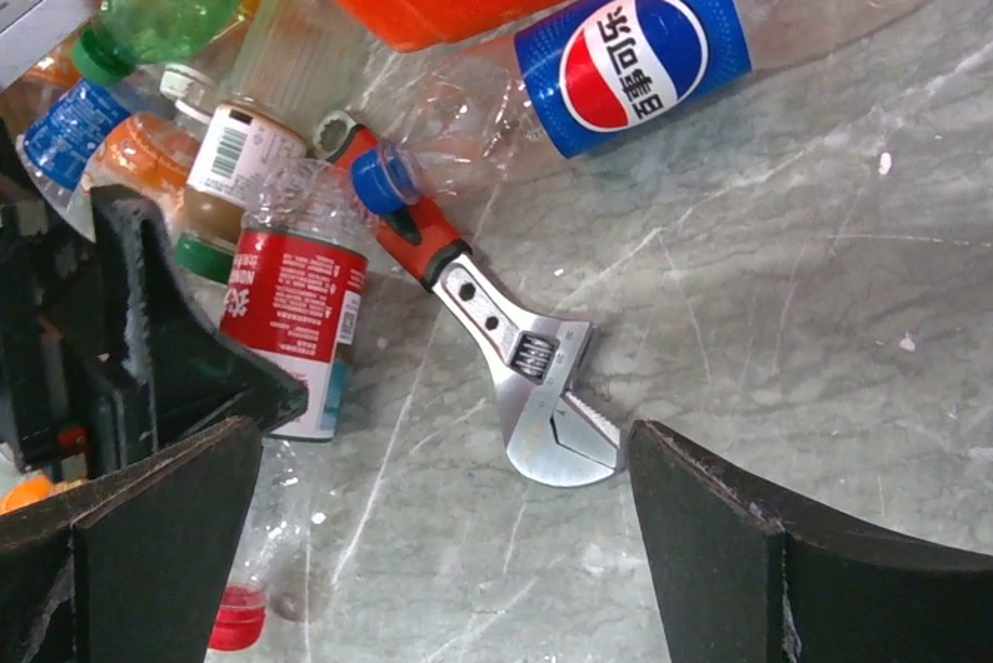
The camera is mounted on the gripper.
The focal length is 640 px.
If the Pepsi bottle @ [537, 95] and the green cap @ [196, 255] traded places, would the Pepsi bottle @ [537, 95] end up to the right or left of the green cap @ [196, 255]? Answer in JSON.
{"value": "left"}
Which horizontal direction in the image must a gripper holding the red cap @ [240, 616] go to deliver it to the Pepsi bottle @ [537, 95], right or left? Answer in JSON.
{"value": "right"}
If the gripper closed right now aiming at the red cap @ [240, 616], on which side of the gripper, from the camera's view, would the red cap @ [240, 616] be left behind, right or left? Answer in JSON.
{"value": "left"}
